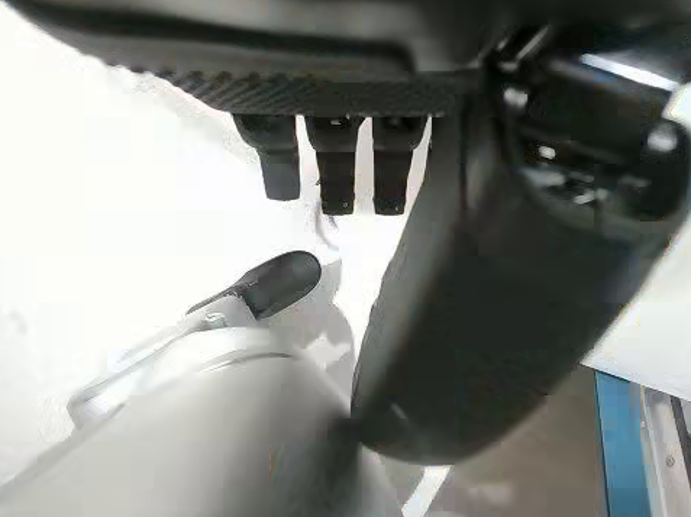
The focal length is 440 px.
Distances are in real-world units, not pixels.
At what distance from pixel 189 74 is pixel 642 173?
2.52 inches

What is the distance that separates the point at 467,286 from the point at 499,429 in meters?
0.037

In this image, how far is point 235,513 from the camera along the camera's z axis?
0.082m

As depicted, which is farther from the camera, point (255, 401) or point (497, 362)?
point (255, 401)

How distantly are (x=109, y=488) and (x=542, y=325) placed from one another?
3.08 inches

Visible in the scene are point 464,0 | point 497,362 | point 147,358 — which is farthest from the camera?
point 147,358

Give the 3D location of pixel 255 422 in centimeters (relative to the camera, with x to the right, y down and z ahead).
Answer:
(-2.0, 3.6, 10.1)

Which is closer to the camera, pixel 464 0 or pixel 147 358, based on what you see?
pixel 464 0

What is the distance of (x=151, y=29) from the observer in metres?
0.056

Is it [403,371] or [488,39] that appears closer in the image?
[488,39]

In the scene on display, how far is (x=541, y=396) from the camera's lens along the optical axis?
7.3 cm

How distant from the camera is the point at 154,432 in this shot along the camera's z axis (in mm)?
93

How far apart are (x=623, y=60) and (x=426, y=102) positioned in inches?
1.05

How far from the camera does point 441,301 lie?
6.6 cm

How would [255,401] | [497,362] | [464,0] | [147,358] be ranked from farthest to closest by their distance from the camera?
[147,358] > [255,401] > [497,362] > [464,0]

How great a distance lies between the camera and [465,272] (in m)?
0.061

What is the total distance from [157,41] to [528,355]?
6.8 centimetres

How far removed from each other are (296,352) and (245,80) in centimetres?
9.0

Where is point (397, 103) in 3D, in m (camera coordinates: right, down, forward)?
(0.008, -0.025, 0.069)

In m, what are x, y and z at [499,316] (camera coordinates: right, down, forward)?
(0.023, 0.009, 0.063)

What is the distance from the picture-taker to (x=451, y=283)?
6.3cm

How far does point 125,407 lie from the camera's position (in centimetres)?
11.5

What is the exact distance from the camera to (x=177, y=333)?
7.79 inches
